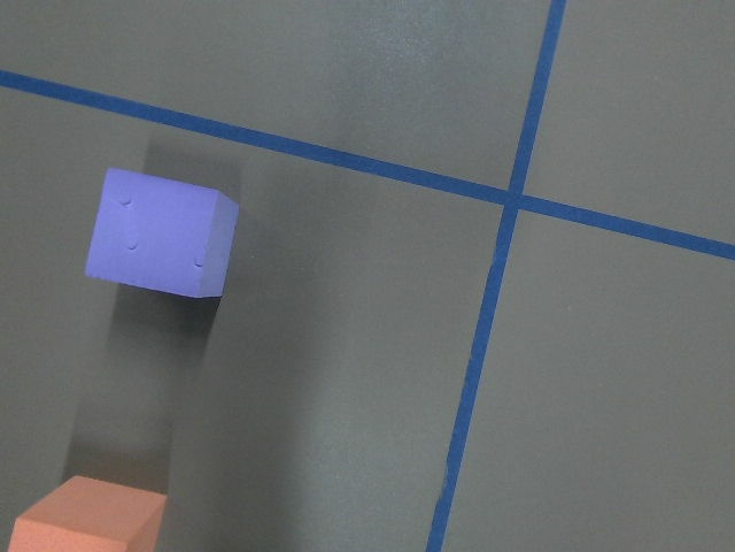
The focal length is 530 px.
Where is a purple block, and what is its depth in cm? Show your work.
Pixel: (164, 232)
Edge pixels: (152, 289), (174, 181)
Apparent size = √((174 - 152)² + (289 - 181)²) = 110 px
True size ≈ 6.0 cm
Depth = focal length × true size / apparent size = 530 × 6.0 / 110 = 28.9 cm
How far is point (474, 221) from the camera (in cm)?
35.5
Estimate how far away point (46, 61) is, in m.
0.344
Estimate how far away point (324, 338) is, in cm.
35.0
